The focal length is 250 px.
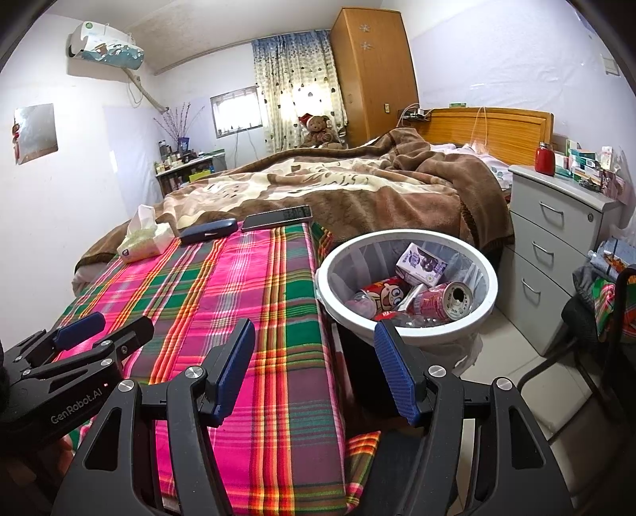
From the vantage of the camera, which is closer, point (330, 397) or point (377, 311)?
point (330, 397)

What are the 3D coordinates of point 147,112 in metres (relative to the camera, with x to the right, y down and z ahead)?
(-1.803, -1.663, 1.856)

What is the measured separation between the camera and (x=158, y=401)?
0.199 ft

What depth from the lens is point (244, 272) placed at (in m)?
0.372

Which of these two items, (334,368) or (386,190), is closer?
(334,368)

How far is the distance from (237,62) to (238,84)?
0.297m

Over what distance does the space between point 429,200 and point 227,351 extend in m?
0.794

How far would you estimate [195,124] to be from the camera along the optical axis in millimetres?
2301

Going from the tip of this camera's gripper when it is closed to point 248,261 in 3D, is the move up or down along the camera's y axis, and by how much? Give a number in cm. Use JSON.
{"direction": "up", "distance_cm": 4.0}

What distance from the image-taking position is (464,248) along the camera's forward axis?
320 millimetres

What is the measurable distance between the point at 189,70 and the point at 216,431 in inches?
130.59

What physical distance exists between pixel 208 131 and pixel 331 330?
9.619ft

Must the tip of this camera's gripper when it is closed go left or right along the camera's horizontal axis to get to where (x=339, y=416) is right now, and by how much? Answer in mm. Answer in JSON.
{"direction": "right", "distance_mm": 21}

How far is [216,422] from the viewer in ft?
0.199

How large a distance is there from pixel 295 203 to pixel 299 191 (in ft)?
0.804

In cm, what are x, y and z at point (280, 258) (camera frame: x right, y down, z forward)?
(-4.9, -0.7, 38.9)

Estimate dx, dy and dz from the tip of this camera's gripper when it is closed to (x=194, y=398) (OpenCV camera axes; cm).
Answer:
(-3.8, 0.7, -6.6)

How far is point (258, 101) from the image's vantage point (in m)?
2.280

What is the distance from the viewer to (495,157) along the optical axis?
94.0cm

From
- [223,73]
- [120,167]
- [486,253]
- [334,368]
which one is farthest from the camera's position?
[223,73]

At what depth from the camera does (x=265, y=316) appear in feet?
0.905

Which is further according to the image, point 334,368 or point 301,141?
point 301,141

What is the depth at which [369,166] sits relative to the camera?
114.9 centimetres

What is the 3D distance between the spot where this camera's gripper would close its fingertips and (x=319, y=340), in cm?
11.3

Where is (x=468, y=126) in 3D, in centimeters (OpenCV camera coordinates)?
(96.2, -84.1, 110.3)

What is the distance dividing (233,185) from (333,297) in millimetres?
1232

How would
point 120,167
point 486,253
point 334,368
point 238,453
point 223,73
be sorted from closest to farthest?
point 238,453 < point 334,368 < point 486,253 < point 120,167 < point 223,73
